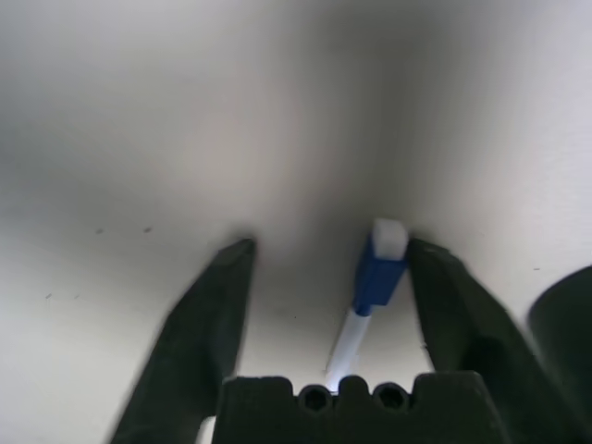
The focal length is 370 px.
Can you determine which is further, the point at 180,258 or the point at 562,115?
the point at 180,258

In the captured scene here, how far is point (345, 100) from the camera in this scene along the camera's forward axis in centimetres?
8.5

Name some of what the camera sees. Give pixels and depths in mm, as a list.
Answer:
- white marker pen (370,282): 114 mm

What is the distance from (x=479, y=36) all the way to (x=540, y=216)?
0.055 metres

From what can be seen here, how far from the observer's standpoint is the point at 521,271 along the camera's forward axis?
0.115 m

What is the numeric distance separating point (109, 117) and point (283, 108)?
0.044m

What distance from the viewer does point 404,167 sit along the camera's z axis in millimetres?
95

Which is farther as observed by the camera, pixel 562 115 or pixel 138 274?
pixel 138 274

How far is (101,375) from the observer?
0.182m

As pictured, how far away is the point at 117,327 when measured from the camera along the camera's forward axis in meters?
0.153

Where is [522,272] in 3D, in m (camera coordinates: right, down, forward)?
(0.073, 0.016, 0.115)

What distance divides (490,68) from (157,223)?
9.8 cm

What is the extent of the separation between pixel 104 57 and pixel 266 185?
0.161 feet

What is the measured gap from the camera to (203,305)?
0.282 ft

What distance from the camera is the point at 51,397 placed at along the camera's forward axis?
203 mm

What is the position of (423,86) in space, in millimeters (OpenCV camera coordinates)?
(29, -30, 81)

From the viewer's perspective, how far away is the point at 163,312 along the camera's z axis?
143 millimetres

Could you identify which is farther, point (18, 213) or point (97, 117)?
point (18, 213)
